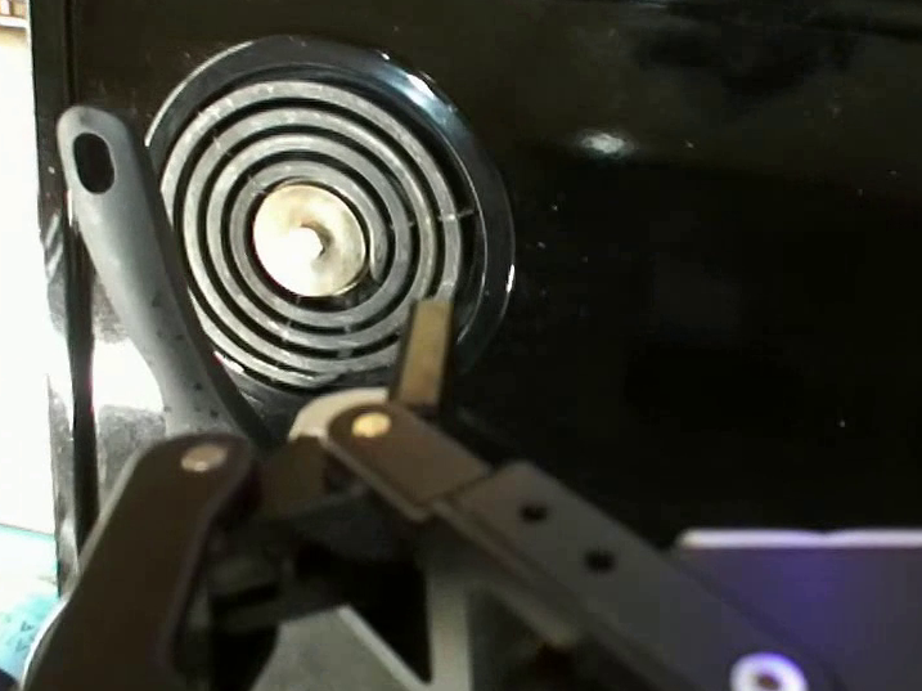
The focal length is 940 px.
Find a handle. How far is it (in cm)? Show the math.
Pixel: (116, 205)
Endpoints: (112, 303), (183, 270)
Size in the image = √((183 − 112)² + (303 − 270)²) = 78 px
Physical size ≈ 2.9 cm
Depth = focal length × physical size / size in the image = 940 × 2.9 / 78 = 34.9 cm
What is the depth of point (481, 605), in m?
0.094
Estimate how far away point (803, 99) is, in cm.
38.7
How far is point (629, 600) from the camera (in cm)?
8.0
